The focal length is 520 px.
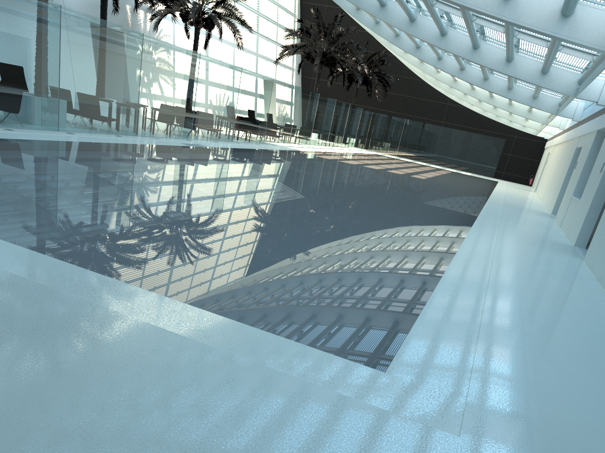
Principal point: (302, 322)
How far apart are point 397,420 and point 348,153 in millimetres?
29647

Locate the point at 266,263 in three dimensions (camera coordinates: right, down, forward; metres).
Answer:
(-0.39, -0.63, 5.52)

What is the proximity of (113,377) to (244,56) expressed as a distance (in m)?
33.3

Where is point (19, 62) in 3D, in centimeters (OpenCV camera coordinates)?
(-592, -544, 1077)

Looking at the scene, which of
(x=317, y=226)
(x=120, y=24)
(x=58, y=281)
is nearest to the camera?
(x=58, y=281)

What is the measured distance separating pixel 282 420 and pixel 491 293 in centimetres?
417

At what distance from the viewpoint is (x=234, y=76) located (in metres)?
18.6

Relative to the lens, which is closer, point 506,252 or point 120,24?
point 506,252

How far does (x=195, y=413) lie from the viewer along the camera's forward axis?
2604 mm

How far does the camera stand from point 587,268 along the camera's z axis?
29.7 feet

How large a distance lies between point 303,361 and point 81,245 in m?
2.69

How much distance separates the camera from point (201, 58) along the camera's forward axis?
16.4 meters

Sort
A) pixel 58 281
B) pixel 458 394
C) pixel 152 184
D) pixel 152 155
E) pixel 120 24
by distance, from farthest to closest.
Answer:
1. pixel 120 24
2. pixel 152 155
3. pixel 152 184
4. pixel 58 281
5. pixel 458 394

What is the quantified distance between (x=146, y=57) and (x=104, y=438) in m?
14.6

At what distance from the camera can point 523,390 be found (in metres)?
3.66

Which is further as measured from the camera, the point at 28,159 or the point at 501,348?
the point at 28,159

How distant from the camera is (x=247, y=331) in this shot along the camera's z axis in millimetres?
3761

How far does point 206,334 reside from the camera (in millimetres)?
3545

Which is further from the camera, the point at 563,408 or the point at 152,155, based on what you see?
the point at 152,155

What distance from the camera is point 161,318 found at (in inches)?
143

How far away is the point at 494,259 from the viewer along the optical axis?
8086 millimetres

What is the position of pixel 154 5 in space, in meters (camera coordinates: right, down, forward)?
(-5.56, -11.94, 19.36)

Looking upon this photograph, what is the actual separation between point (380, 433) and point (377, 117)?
3852 centimetres
